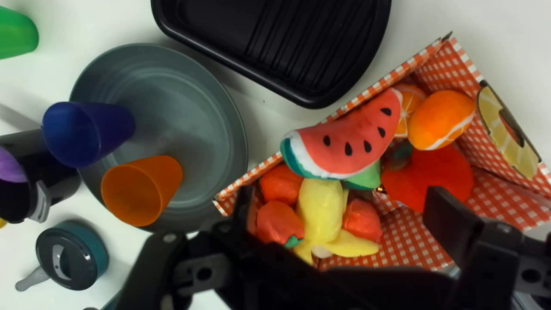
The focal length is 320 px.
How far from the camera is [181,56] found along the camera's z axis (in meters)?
0.359

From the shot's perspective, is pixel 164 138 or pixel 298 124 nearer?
pixel 298 124

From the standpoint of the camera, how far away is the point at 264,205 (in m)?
0.344

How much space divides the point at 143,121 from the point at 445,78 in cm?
36.2

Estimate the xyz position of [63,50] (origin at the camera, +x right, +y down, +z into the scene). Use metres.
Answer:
(-0.289, -0.143, 0.429)

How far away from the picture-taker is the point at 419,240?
0.324 metres

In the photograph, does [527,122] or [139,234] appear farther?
[139,234]

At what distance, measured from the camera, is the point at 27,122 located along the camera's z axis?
1.566 feet

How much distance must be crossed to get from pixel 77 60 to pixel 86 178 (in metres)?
0.160

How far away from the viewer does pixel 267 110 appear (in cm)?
39.0

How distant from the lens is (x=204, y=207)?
0.437 meters

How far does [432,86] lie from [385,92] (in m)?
0.061

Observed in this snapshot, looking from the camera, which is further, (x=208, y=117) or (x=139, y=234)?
(x=139, y=234)

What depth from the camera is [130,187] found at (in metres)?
0.404

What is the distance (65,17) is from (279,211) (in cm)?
37.8

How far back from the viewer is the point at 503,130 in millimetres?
236

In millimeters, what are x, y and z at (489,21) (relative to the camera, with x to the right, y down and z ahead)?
(213, -135, 318)

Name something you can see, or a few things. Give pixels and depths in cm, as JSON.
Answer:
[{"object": "watermelon slice", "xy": [344, 140], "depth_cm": 24.6}, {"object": "black tray", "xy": [275, 48], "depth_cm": 36.9}, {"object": "orange cup", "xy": [144, 190], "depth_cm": 41.6}]
